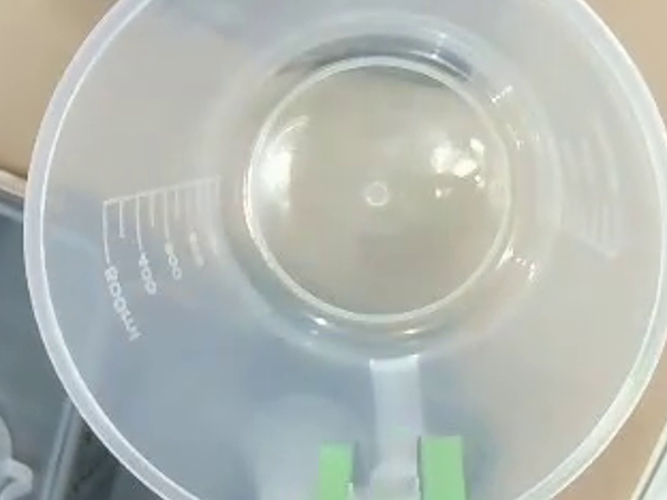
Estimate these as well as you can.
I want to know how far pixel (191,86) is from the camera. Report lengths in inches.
5.4
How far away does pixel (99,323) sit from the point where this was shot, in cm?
12.7
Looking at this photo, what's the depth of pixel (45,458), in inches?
21.1
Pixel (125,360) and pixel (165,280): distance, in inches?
0.9
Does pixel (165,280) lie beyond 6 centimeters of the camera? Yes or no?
Yes
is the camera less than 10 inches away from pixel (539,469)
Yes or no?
Yes
